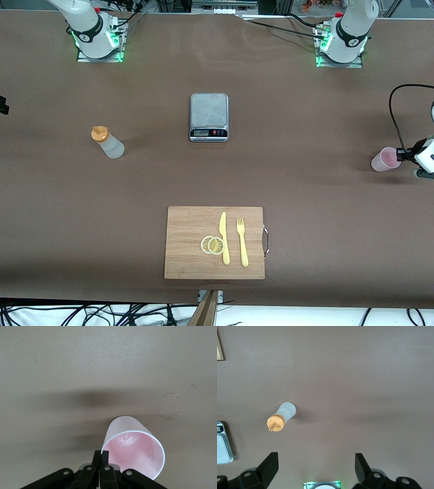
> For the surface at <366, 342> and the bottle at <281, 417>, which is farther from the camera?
the surface at <366, 342>
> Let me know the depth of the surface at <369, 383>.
approx. 0.542m
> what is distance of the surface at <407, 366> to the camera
approx. 0.526m
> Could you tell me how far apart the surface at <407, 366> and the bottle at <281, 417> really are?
approx. 0.521m
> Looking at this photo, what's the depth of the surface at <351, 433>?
approx. 0.604m
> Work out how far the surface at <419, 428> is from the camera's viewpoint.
approx. 0.603m
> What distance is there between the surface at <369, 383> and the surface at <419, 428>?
approx. 0.324m
